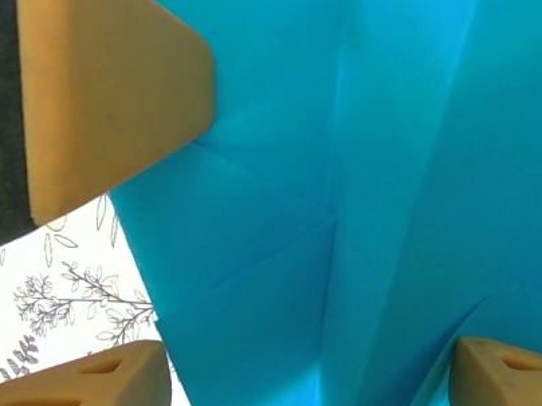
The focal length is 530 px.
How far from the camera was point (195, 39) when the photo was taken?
86 millimetres

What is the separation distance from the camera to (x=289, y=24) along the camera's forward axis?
0.090 meters

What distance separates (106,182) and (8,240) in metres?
0.013

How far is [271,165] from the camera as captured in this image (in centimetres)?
9.6

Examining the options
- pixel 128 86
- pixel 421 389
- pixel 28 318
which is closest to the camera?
pixel 128 86

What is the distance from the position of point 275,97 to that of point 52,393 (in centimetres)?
5.7

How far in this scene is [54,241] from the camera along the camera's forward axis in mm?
154

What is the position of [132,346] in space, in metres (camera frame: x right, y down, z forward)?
(-0.023, 0.024, 0.090)

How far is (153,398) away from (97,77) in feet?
0.175

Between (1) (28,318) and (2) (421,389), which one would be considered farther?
(1) (28,318)

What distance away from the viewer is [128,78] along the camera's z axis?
7.2 cm

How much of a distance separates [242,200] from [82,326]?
0.081 metres

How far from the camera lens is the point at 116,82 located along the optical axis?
0.070 meters

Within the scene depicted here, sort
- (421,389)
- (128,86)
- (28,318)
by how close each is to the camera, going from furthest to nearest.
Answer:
1. (28,318)
2. (421,389)
3. (128,86)

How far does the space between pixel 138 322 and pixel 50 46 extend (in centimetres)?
9.5

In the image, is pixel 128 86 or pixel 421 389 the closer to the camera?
pixel 128 86

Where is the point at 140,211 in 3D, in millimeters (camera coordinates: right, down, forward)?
(-23, 1, 96)

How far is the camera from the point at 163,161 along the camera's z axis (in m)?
0.094

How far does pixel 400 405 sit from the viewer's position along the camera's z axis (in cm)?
9.4

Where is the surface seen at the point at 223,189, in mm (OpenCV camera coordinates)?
(-8, -3, 96)

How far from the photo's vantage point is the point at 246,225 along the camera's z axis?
96 mm

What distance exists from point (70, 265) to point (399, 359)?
0.101m

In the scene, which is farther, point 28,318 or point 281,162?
point 28,318
